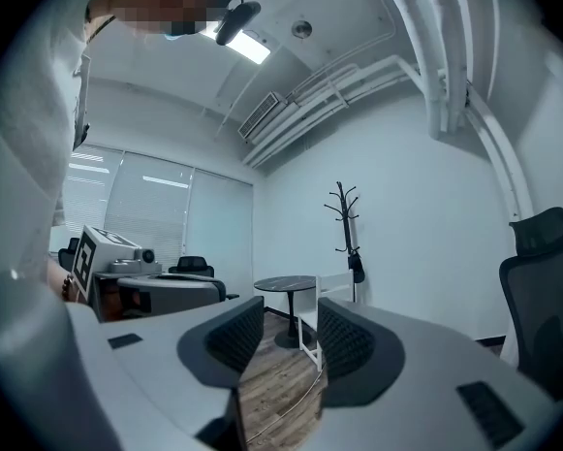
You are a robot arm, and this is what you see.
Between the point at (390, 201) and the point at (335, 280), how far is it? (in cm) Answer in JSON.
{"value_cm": 93.8}
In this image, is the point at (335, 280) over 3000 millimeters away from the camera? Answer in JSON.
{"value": false}
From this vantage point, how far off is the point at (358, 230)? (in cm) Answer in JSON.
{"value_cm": 143.3}
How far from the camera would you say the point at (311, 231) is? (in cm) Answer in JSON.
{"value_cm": 187.4}
